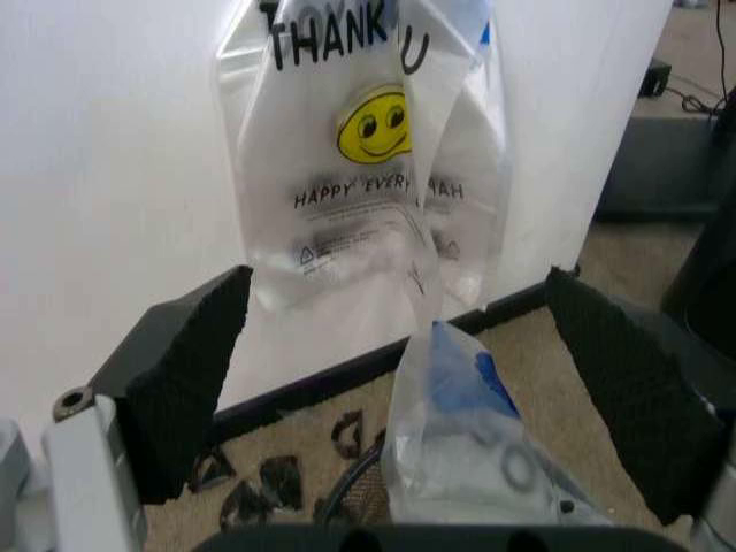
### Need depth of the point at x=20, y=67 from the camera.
28.9 centimetres

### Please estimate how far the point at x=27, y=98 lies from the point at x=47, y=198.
6.8 centimetres

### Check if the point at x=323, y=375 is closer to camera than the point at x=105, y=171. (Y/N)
N

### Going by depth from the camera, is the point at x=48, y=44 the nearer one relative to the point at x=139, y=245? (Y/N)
Y

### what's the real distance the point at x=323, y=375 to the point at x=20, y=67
44.6 centimetres

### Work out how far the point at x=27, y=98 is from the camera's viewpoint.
29.9 centimetres

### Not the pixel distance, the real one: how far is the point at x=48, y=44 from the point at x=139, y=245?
15.0 centimetres

